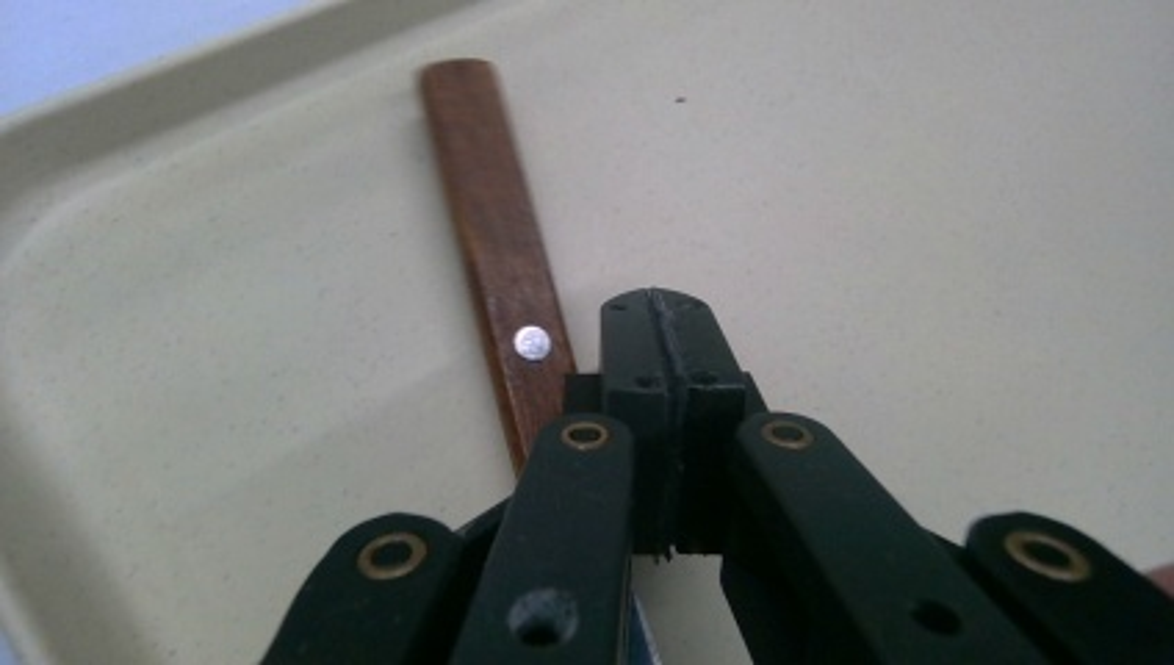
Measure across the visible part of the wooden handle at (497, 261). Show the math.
Real size ≈ 1.4 cm
Endpoints: (466, 269), (544, 250)
Size in the image = √((544 - 466)² + (269 - 250)²) = 80 px
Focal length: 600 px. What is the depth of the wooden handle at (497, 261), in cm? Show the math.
Depth = focal length × real size / size in the image = 600 × 1.4 / 80 = 10.5 cm
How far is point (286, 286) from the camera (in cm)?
10.9
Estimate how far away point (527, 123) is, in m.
0.132
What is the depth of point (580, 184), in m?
0.129
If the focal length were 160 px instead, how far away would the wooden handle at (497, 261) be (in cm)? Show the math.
Depth = focal length × real size / size in the image = 160 × 1.4 / 80 = 2.8 cm
